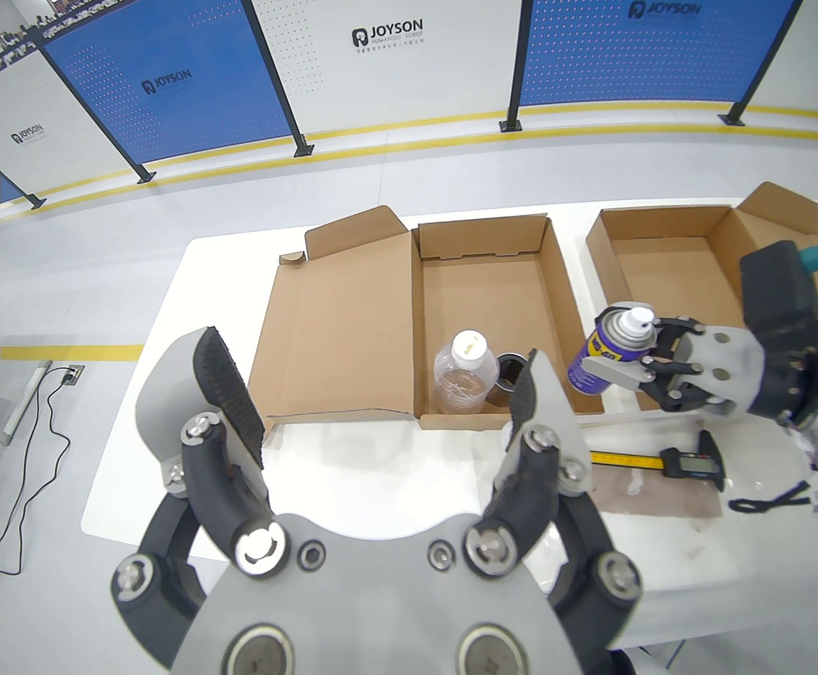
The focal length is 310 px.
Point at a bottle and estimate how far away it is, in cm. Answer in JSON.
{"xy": [467, 369], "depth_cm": 28.4}
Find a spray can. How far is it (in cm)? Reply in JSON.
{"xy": [626, 333], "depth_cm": 25.1}
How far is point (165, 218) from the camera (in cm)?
210.6
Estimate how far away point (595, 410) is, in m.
0.35
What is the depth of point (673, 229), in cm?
48.0
